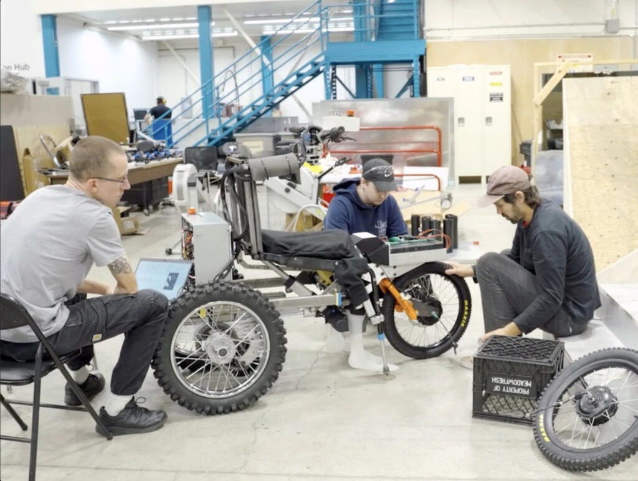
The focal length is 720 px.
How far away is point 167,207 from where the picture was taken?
1050cm

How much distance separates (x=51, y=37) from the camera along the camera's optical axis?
47.7 feet

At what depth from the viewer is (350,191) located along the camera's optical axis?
404 cm

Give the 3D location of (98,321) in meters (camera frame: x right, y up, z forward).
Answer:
(-0.89, -0.33, 2.88)

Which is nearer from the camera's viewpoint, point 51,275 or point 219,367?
point 51,275

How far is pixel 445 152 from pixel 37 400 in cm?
718

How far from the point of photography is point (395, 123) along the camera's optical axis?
362 inches

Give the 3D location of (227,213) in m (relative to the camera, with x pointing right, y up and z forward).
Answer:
(-0.47, 0.14, 3.69)

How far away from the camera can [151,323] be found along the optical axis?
119 inches

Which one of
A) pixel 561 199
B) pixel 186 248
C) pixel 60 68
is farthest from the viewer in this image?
pixel 60 68

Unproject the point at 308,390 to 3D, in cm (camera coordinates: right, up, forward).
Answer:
(-5, -73, 352)

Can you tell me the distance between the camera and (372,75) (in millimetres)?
13836

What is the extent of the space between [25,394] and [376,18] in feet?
35.1

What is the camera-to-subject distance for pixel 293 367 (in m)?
3.84

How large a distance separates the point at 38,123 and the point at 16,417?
6771 millimetres

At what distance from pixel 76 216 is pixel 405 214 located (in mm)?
4379

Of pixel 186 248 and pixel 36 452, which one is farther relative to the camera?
pixel 186 248

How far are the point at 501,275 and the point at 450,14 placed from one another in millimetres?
10392

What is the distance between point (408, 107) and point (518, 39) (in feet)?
15.4

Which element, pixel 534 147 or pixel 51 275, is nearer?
pixel 51 275

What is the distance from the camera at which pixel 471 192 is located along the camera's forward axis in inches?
442

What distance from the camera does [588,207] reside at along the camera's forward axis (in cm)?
484

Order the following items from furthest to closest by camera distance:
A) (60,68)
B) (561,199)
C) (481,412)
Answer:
1. (60,68)
2. (561,199)
3. (481,412)
